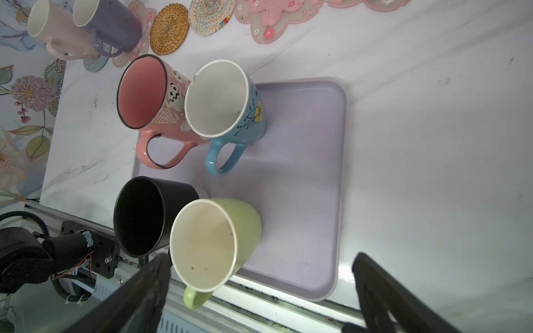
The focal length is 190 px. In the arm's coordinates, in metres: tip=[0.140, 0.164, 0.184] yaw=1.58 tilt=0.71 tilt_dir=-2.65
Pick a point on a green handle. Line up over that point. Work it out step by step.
Green handle: at (195, 299)
Going straight down, the gripper lands at: (304, 215)
Error right in the image ≈ -0.105 m
Error up in the image ≈ -0.074 m
Image right, in the arm's axes = (cos(yaw), sin(yaw)) = (cos(1.58), sin(1.58)) = (-0.009, 1.000)
Image up, in the arm's axes = (-sin(yaw), cos(yaw)) = (-1.000, -0.009)
Move = error right × image right + error up × image up = -0.105 × (-0.009, 1.000) + (-0.074) × (-1.000, -0.009) = (0.075, -0.104) m
New position = tip + move = (0.140, 0.164) + (0.075, -0.104) = (0.215, 0.060) m
Length of the move = √(0.075² + (-0.104)²) = 0.128 m
Lined up before the move (within 0.02 m)? 0.128 ≥ 0.02, so no
